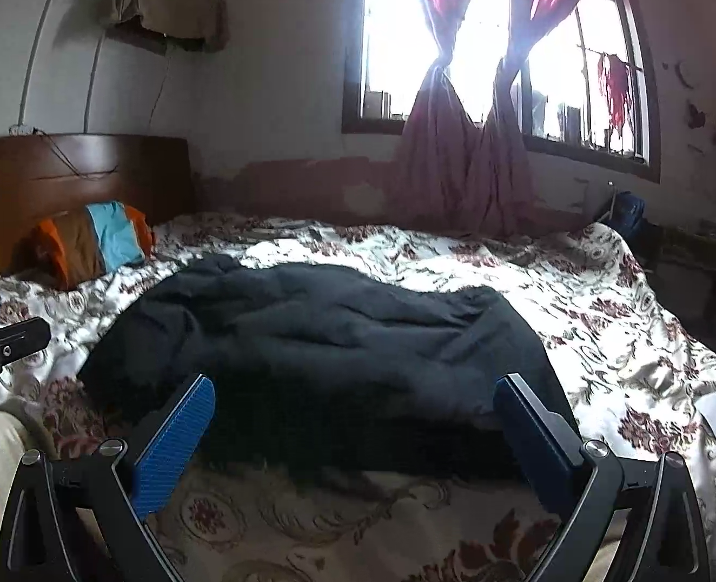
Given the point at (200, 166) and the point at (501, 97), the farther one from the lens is the point at (200, 166).
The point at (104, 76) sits 951 mm from the camera.
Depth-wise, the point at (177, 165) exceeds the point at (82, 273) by 790 mm.
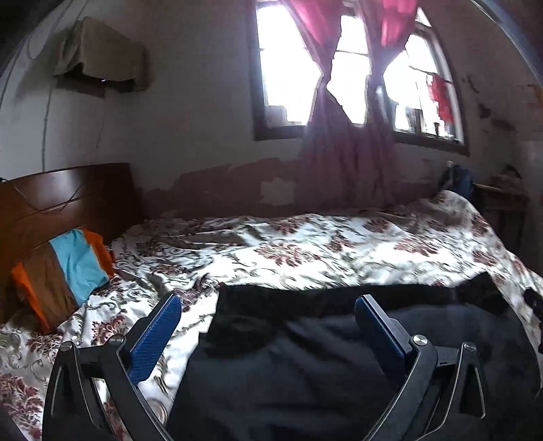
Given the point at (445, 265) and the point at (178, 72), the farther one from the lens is the point at (178, 72).
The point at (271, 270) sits 536 mm from the camera.
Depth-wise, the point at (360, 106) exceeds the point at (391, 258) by 646 mm.
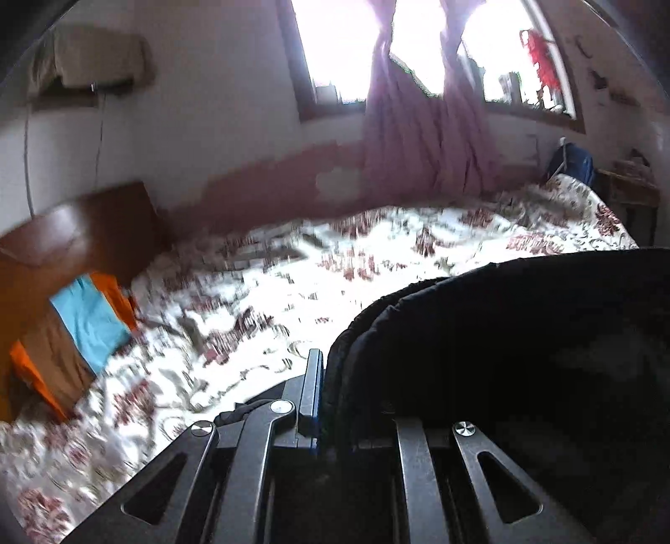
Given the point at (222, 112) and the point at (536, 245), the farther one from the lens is the point at (222, 112).
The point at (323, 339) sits 348 mm from the camera.
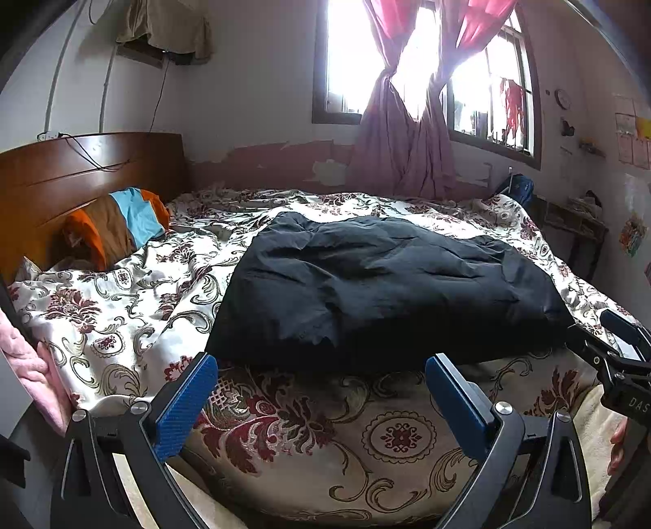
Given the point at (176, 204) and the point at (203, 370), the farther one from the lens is the point at (176, 204).
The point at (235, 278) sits 300 mm from the camera.
